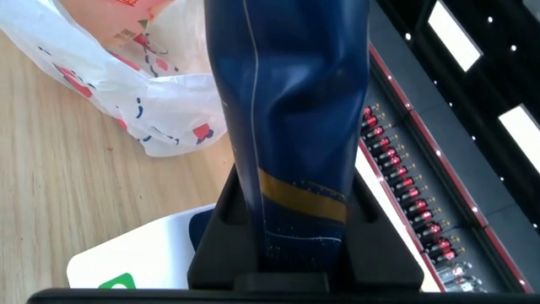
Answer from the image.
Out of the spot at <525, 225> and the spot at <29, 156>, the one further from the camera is the spot at <525, 225>.
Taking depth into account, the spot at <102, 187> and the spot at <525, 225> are 205.3 cm apart.
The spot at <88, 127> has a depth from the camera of 18.8 cm.
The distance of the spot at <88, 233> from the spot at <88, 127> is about 7.5 cm.
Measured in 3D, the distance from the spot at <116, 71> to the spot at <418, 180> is 178.3 cm.
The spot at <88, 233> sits 15.2 cm from the camera.
